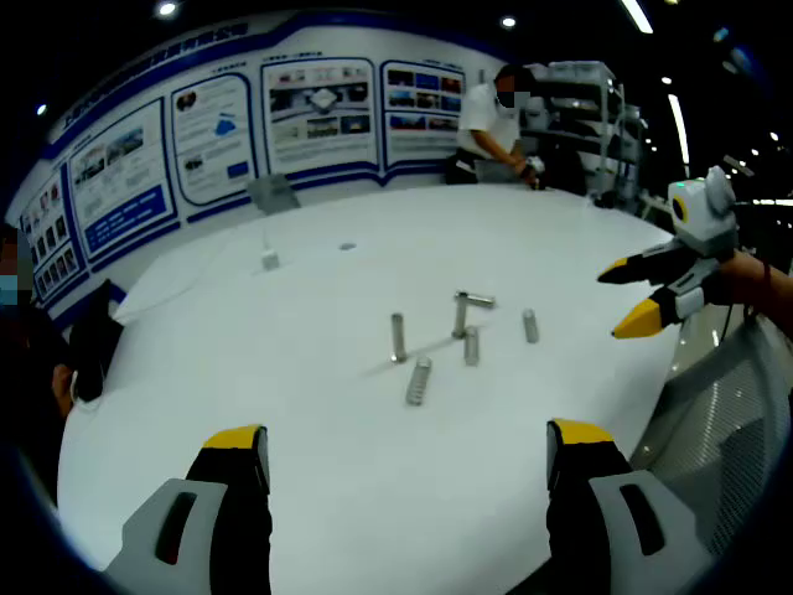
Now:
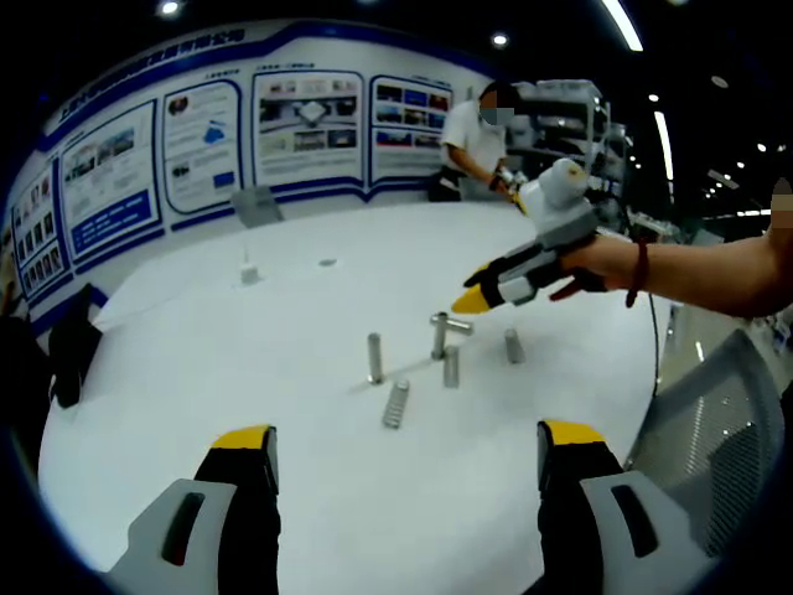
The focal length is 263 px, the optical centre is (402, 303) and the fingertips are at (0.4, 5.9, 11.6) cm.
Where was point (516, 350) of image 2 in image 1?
[533, 330]
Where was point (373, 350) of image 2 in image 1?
[396, 329]
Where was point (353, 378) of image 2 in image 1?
[375, 359]
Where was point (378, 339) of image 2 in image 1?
[401, 318]
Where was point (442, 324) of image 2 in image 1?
[463, 303]
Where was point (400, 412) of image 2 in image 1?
[422, 389]
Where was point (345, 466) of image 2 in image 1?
[367, 444]
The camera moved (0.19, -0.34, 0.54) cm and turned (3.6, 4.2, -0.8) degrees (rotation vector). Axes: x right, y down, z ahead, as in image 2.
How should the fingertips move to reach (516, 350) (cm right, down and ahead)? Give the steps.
Match in image 1: (533, 330)
Lens distortion: small
With the camera's turn undone = (533, 330) rotated by (-3.6, -4.2, 0.8) degrees = (510, 347)
Parallax in x = 510 - 516 = -6 px, too small to triangulate
Estimated depth ~ 30.1 cm
Right of the camera ~ 14.1 cm
Down from the camera ~ 5.7 cm
From the fingertips = (right, down, depth) - fingertips = (14.1, 5.7, 30.1) - (0.4, 5.9, 11.6) = (13.7, -0.2, 18.5) cm
Is that point where the fingertips would close? no
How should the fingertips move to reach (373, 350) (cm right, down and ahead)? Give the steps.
Match in image 1: (396, 329)
Lens distortion: small
With the camera's turn undone = (396, 329) rotated by (-3.6, -4.2, 0.8) degrees = (376, 346)
Parallax in y = 346 - 350 = -4 px, too small to triangulate
Estimated depth ~ 24.4 cm
Right of the camera = (x - centre x) * depth / focal length = (373 - 402) * 24.4 / 263 = -2.7 cm
Down from the camera = (y - centre y) * depth / focal length = (350 - 303) * 24.4 / 263 = 4.4 cm
From the fingertips = (right, down, depth) - fingertips = (-2.7, 4.4, 24.4) - (0.4, 5.9, 11.6) = (-3.1, -1.5, 12.8) cm
Is that point where the fingertips would close? no
